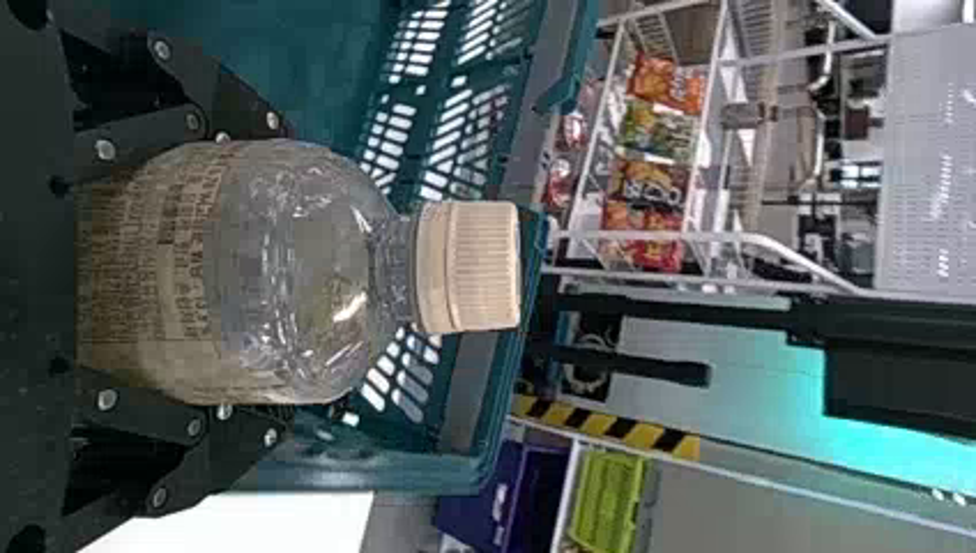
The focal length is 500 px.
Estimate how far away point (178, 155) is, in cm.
12.9
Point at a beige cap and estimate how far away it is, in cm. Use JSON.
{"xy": [468, 263], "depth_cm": 12.4}
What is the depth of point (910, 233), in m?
1.054
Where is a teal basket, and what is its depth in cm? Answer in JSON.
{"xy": [394, 77], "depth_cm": 48.9}
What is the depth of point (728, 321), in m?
1.168
